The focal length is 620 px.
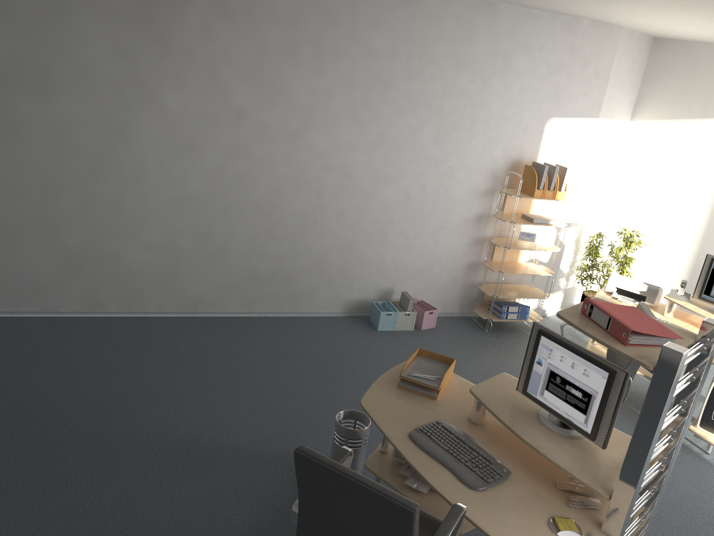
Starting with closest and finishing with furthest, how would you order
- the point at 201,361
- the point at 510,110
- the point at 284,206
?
the point at 201,361 → the point at 284,206 → the point at 510,110

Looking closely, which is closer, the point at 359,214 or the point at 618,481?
the point at 618,481

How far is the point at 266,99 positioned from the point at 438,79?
5.06ft

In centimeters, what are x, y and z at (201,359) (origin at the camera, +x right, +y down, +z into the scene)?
(-121, 71, 481)

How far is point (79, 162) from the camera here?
189 inches

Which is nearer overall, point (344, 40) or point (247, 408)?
point (247, 408)

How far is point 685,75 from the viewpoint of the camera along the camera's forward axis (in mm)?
6246

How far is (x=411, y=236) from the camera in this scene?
5931 millimetres

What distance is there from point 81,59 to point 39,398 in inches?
96.1

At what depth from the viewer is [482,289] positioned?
6.14 meters

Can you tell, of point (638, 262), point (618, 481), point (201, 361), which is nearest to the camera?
point (618, 481)

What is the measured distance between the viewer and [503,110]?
5761mm

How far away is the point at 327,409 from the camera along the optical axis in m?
4.39

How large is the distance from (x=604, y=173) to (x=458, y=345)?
261 centimetres

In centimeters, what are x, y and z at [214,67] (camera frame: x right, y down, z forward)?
(-112, -157, 485)

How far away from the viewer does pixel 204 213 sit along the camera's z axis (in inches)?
206

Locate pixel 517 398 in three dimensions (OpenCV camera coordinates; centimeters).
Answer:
(80, 65, 310)

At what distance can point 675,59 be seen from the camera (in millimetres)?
6289

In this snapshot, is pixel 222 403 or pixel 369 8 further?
pixel 369 8

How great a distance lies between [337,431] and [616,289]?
123 inches

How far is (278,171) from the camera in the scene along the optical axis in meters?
5.31

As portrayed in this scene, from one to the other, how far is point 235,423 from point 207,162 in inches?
86.5

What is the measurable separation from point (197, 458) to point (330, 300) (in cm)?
247
